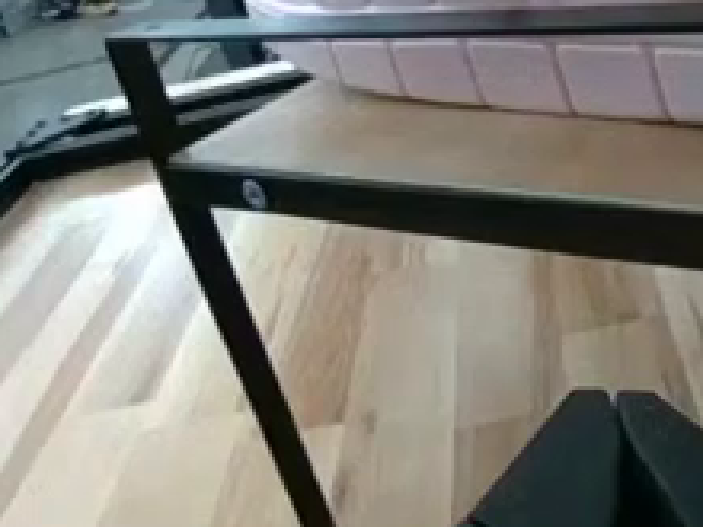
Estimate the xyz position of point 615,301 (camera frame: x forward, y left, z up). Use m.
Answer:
(0.446, -0.117, -0.017)

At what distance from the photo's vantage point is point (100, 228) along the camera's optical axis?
0.702 meters

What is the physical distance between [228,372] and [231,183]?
23.8 centimetres

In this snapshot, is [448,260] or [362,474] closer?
[362,474]

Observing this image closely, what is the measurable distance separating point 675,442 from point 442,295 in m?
0.411

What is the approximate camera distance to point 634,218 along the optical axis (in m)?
0.182

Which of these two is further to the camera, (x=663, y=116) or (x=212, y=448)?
(x=212, y=448)

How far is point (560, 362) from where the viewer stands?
418mm

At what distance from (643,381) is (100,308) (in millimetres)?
318

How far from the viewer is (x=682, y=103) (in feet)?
0.648

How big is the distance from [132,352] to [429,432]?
0.620 ft

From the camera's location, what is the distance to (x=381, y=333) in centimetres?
48.2

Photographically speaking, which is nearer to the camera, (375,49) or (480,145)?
(480,145)

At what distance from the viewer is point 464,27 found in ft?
0.722

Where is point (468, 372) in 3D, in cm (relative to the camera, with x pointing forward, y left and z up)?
(43.1, -5.0, -4.5)

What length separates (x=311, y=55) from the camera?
273mm

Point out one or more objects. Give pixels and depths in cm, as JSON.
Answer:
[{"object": "shelf", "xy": [560, 154], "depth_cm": 21.0}]

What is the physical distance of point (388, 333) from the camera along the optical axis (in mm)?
480
